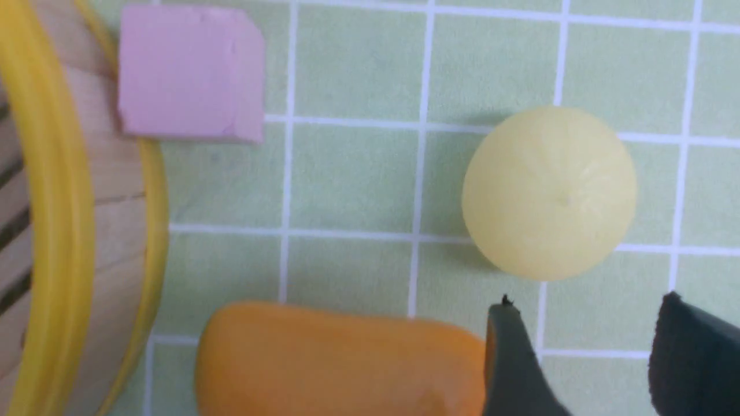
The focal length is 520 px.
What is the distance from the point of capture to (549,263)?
16.6cm

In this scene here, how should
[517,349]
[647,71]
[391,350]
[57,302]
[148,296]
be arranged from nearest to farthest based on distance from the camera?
[517,349]
[57,302]
[391,350]
[148,296]
[647,71]

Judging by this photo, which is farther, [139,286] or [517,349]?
[139,286]

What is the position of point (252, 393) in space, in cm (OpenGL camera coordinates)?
(-3.7, -5.1, -15.3)

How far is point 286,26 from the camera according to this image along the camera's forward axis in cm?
18.8

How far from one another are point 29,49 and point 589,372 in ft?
0.664

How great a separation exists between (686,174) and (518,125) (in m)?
0.076

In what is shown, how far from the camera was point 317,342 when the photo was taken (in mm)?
153

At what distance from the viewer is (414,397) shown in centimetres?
14.4

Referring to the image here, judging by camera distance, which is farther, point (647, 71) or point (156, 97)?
point (647, 71)

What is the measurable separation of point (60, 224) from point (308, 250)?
0.087 m

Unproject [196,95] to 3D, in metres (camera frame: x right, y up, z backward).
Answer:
(-0.054, 0.036, -0.153)

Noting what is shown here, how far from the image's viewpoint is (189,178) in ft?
0.632

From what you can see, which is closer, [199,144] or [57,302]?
[57,302]

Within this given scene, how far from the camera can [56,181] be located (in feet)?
0.401

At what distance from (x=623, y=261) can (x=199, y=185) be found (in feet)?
0.525

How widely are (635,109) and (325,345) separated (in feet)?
0.461

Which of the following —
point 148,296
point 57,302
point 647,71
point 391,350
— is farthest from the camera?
point 647,71

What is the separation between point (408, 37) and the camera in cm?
19.0

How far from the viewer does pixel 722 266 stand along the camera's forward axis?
198mm

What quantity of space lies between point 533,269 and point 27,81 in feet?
0.481

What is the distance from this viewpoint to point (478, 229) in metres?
0.170

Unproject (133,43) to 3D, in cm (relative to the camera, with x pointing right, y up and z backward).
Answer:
(-7.2, 5.1, -15.3)
